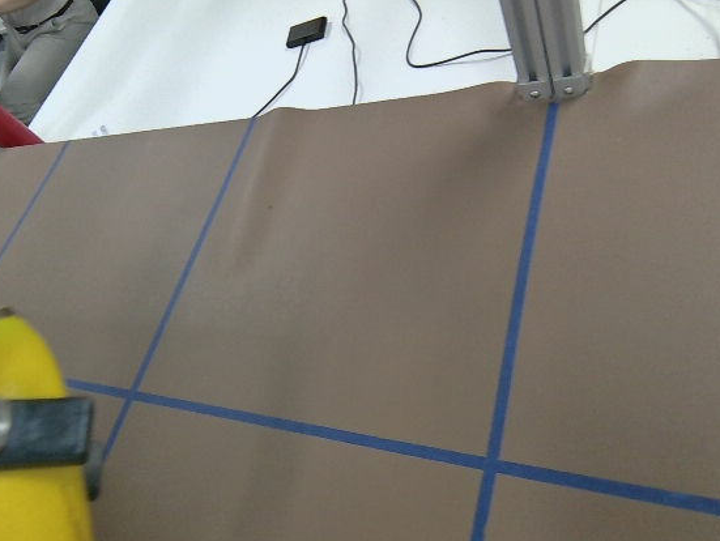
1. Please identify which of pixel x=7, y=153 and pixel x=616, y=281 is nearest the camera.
Pixel x=616, y=281
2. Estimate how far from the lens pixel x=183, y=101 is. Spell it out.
One hundred thirteen centimetres
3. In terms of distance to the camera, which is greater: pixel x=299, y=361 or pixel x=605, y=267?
Pixel x=299, y=361
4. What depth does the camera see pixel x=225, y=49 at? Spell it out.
One hundred seventeen centimetres
